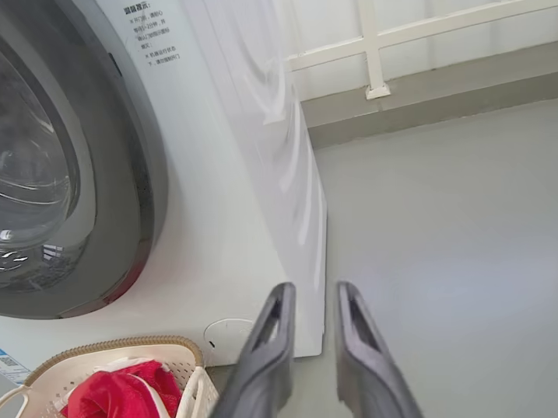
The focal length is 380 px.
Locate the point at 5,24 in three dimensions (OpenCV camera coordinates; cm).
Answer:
(-20.8, -14.0, 31.5)

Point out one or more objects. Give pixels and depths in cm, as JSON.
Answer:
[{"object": "white railing", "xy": [504, 7], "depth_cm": 114.7}]

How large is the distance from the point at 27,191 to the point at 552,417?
2.327 feet

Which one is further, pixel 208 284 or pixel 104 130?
pixel 208 284

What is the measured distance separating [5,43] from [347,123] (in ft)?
3.31

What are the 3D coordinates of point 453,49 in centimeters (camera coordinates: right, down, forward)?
(58.6, -53.6, 132.4)

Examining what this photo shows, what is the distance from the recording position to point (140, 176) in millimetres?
366

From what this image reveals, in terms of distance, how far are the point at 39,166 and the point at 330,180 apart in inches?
29.69

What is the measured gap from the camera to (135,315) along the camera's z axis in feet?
1.82

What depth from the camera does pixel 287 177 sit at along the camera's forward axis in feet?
1.91

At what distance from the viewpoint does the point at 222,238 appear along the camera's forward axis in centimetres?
45.8

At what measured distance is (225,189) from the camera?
419 millimetres

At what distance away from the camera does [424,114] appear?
1180mm

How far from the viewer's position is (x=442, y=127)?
3.780 feet

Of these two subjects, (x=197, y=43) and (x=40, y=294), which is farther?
(x=40, y=294)

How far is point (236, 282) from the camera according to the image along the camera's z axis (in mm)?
497

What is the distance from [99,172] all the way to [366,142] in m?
0.97

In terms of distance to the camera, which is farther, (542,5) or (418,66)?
(418,66)
